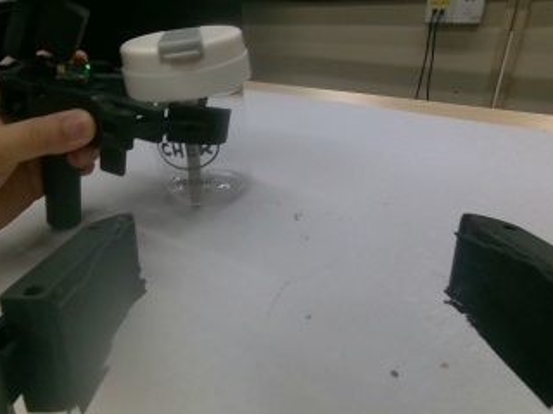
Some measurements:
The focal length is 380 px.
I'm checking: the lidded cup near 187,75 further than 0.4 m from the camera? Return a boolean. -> False
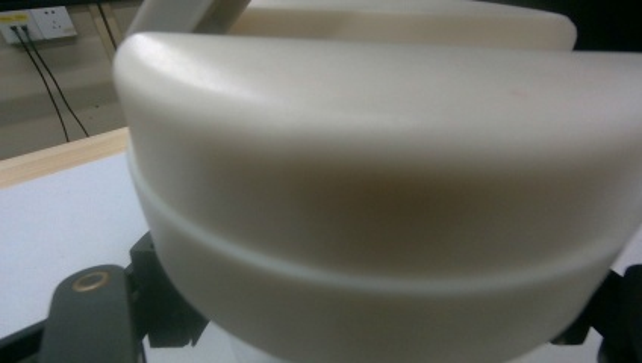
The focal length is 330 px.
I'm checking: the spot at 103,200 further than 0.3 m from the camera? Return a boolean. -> False
